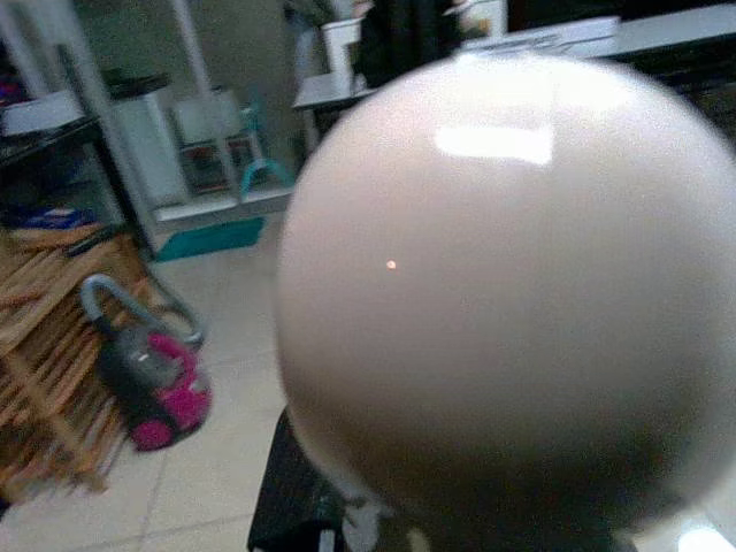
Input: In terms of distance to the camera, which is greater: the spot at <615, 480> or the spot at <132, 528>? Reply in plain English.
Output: The spot at <132, 528> is the more distant one.
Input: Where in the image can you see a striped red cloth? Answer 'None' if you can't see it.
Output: None
